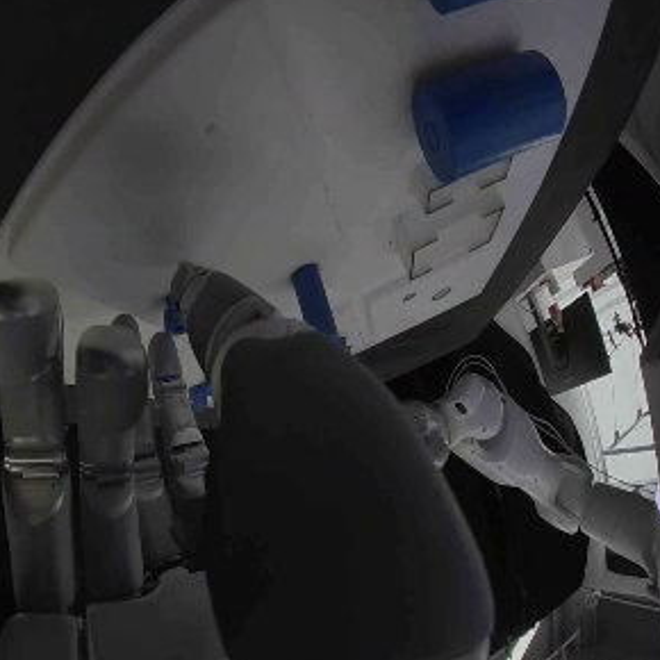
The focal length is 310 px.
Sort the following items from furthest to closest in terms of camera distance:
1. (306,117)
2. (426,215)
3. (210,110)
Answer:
(426,215) > (306,117) > (210,110)

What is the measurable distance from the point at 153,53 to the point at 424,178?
129 millimetres

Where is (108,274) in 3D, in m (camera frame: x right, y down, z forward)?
(-0.086, -0.021, 0.101)

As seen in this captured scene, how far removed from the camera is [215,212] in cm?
10.7

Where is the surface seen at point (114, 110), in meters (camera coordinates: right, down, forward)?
(-0.052, -0.050, 0.061)

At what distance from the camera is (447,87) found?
10.2 cm

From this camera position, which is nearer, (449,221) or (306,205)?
(306,205)

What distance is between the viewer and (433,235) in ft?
0.594

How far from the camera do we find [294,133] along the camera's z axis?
0.320 feet

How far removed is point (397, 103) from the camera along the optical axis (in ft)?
0.379

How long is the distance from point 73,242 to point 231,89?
0.067 meters

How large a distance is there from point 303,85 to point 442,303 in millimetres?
300

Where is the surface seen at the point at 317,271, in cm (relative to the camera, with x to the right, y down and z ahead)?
(-0.6, -2.5, 16.6)

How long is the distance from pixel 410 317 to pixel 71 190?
0.342m

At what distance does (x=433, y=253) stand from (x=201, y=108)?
0.527 ft

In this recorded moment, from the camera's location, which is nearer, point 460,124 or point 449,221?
point 460,124

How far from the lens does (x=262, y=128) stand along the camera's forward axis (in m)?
0.090

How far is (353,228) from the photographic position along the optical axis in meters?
0.178

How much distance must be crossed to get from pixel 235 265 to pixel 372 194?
0.076 meters

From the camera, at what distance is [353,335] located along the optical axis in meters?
0.340

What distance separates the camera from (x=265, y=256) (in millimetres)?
144

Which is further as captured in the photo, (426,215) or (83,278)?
(426,215)

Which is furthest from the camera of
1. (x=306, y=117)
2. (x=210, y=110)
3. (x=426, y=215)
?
(x=426, y=215)
